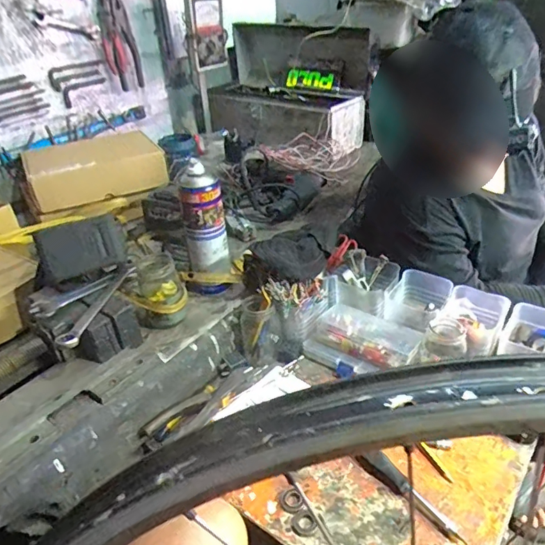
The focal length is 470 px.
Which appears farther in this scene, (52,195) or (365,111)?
(365,111)

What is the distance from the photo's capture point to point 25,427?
22.38 inches

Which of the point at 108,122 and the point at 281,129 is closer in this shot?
the point at 108,122

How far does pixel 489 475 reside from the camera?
56.5cm

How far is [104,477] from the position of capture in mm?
618

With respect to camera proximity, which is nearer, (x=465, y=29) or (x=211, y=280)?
(x=465, y=29)

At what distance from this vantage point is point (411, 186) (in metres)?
0.81

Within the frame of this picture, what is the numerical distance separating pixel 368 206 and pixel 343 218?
0.06 metres

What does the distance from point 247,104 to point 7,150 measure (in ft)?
2.07

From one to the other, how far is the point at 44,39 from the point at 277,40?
648mm

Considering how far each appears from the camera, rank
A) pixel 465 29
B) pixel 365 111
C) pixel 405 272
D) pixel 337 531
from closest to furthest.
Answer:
1. pixel 337 531
2. pixel 465 29
3. pixel 405 272
4. pixel 365 111

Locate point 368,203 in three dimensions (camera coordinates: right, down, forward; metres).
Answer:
(0.213, -0.152, 1.037)

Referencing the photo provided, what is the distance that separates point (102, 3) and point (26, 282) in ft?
2.42

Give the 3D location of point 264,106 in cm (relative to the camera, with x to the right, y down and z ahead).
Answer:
(-2.0, -47.8, 137.8)

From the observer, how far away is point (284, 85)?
1508 mm

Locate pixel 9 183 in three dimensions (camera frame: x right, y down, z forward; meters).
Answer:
(-0.591, -0.199, 1.090)

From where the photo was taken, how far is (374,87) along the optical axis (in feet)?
4.36

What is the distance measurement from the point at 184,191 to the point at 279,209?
12.45 inches

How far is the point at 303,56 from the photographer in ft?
4.63

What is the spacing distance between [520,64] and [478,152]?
16.0 cm

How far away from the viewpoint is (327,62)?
1.44 m

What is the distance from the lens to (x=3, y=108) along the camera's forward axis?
1.02m

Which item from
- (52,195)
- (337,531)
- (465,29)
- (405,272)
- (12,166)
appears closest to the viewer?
(337,531)
